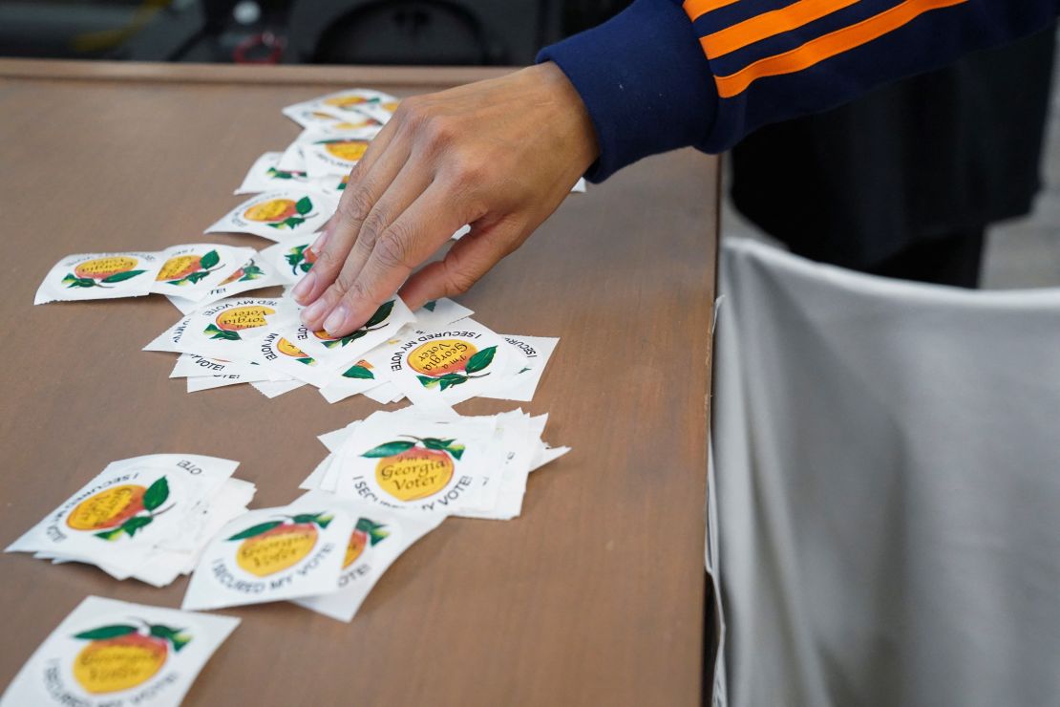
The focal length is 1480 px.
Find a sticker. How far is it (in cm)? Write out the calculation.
Pixel: (129, 511)
Edge pixels: (9, 551), (238, 464)
Size in pixels = √((238 − 9)² + (551 − 464)²) = 245 px
Physical size ≈ 7.0 cm
Distance = focal length × physical size / size in pixels = 1480 × 7.0 / 245 = 42.3 cm
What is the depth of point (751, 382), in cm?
53.0
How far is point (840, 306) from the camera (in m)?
0.490
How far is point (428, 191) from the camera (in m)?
0.497
